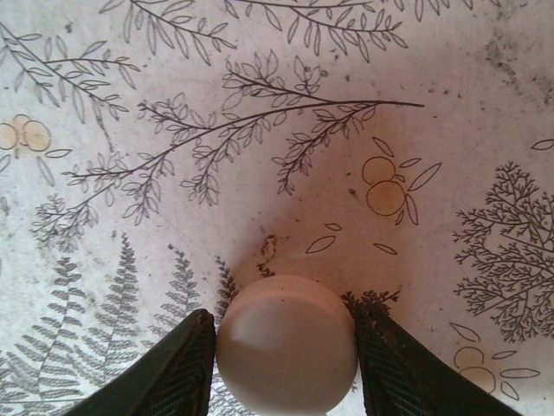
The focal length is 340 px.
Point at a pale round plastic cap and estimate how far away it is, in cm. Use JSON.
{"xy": [286, 347], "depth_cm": 8.7}
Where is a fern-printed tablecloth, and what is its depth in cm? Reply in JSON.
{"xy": [260, 130], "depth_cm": 9.3}
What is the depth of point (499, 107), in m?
0.084
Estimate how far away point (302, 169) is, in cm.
9.3
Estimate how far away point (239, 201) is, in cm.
9.6
